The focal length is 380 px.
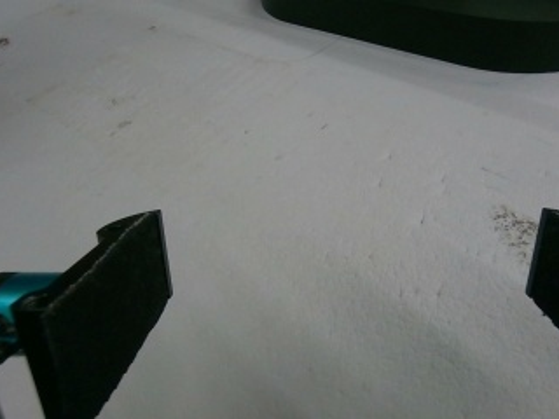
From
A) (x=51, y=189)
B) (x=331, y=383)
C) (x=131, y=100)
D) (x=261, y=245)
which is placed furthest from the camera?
(x=131, y=100)

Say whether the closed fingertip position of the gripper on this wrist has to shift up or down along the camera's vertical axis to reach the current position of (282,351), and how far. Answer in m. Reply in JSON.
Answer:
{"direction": "down", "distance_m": 0.042}

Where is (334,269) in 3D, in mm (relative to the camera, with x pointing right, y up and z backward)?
(22, -24, -147)

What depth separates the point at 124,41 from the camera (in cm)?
33.1

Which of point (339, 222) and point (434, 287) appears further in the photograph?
point (339, 222)

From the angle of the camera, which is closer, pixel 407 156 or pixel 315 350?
pixel 315 350

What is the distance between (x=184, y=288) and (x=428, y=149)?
129 millimetres

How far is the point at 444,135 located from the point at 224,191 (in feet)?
0.372

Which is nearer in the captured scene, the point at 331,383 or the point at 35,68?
the point at 331,383

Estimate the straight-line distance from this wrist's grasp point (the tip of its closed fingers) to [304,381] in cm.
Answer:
5.1

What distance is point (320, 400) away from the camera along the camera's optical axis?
4.63 inches

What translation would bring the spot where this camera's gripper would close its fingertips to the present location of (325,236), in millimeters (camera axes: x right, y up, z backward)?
(3, -5, -47)

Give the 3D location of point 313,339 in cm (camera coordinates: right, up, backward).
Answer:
(1.2, -4.5, -13.1)

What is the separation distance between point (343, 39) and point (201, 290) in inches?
8.20

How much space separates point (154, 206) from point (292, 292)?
8.5cm

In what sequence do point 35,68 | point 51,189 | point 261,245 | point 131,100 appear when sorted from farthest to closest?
1. point 35,68
2. point 131,100
3. point 51,189
4. point 261,245

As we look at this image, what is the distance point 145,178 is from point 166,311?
8.2 centimetres

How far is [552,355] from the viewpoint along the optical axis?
0.112m

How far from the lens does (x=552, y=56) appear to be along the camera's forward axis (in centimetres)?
19.7

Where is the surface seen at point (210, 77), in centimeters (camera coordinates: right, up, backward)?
(-4.7, 9.1, -26.4)

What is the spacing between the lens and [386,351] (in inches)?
4.85

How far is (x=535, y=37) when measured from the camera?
192 mm

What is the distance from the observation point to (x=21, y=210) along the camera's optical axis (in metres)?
0.205

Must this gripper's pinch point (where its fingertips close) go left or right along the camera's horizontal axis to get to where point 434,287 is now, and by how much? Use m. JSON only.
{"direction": "right", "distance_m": 0.039}

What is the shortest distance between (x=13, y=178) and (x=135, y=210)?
9.0 cm

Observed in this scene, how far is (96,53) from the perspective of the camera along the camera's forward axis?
32.4cm

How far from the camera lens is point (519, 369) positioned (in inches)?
4.39
